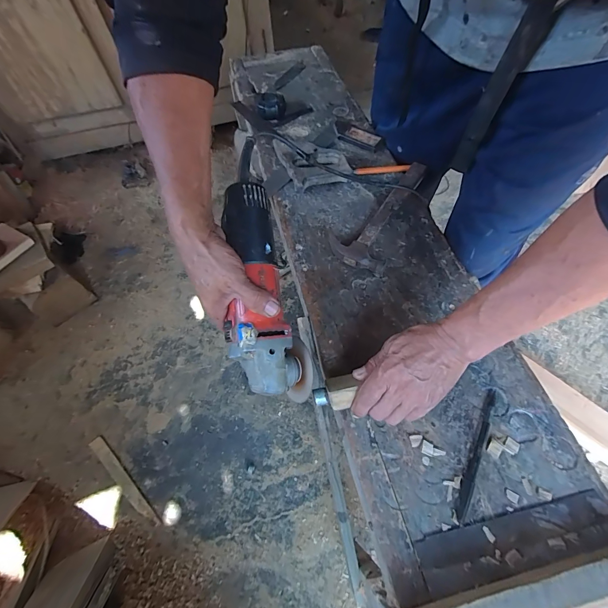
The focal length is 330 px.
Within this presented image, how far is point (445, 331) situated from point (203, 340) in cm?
77.0

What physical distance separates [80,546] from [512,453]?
0.87 meters

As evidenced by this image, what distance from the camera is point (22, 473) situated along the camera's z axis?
2.621 ft

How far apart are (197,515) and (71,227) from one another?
1.06 meters

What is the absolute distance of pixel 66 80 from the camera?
100.7 cm

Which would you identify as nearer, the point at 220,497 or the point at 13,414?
the point at 220,497

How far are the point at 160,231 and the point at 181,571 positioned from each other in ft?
3.30

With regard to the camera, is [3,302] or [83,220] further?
[83,220]

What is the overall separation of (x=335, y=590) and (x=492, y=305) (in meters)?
0.69

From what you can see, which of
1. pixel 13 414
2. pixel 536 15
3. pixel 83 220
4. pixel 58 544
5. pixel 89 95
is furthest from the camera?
pixel 83 220

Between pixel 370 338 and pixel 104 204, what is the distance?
47.87 inches

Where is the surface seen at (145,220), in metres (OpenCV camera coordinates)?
(-0.592, -0.314, 1.216)

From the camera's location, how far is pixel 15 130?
111.0 cm

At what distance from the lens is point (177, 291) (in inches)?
41.57

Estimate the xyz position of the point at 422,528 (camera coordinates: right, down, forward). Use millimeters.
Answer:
(123, 232, 337)

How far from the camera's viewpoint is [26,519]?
74.7cm

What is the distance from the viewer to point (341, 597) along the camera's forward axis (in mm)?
662

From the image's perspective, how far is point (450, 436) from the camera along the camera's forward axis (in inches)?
15.08

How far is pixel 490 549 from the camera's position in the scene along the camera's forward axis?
323mm

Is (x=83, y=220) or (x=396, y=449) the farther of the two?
(x=83, y=220)

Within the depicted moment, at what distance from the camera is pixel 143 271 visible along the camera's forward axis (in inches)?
43.50

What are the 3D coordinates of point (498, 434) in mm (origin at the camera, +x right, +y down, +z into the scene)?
(228, 154, 382)

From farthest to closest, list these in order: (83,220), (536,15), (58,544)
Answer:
(83,220), (58,544), (536,15)
